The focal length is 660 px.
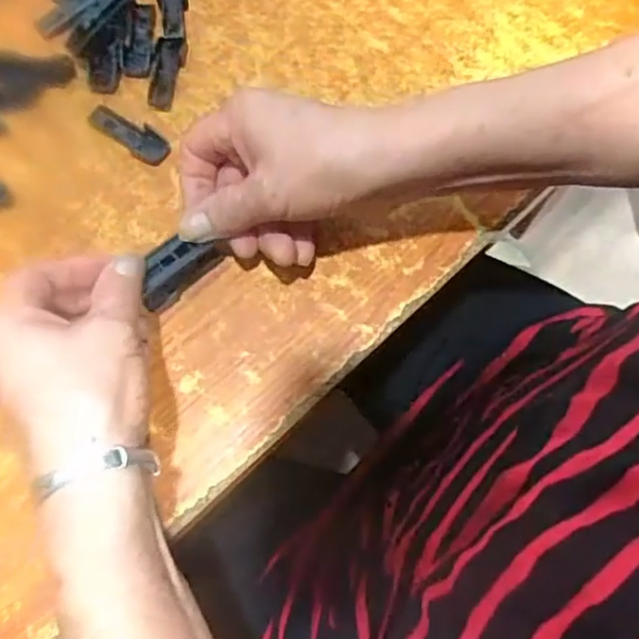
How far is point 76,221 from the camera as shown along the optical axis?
384 mm

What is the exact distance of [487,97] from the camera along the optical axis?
29.4 centimetres

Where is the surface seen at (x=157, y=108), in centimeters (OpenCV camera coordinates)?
(-9.9, -13.0, 40.3)

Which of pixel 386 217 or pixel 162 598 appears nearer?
pixel 162 598

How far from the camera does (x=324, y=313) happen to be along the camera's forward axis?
36.7 cm

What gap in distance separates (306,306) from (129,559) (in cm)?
16.8

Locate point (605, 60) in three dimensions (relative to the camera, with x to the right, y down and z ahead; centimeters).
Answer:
(12.6, -11.4, 29.0)

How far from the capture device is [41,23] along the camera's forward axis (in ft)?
1.381

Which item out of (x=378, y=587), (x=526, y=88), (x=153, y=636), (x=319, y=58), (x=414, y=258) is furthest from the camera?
(x=319, y=58)

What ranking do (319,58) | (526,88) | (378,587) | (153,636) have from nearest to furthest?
(153,636) < (526,88) < (378,587) < (319,58)

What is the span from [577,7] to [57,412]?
404mm

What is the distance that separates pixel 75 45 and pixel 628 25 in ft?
1.159

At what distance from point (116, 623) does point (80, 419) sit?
77 mm

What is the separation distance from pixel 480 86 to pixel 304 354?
160 mm

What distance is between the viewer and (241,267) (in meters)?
0.374

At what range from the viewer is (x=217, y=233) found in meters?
0.346

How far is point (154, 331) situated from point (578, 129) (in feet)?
0.770

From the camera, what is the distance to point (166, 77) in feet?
1.338

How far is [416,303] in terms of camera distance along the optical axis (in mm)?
371

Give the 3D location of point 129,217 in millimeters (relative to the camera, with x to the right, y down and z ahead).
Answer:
(-111, -60, 385)

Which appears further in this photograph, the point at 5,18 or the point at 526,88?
the point at 5,18

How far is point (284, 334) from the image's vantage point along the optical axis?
36.2 cm
